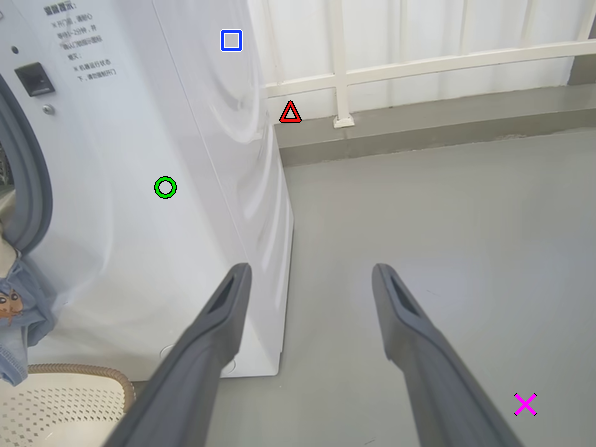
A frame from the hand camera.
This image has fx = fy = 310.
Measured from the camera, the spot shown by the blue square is 36.9 cm away.
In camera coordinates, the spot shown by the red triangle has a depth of 98.2 cm.
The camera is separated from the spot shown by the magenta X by 36.7 cm.
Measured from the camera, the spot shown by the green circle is 23.8 cm away.
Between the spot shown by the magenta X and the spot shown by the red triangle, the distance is 90.9 cm.
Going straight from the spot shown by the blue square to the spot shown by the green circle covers 23.7 cm.
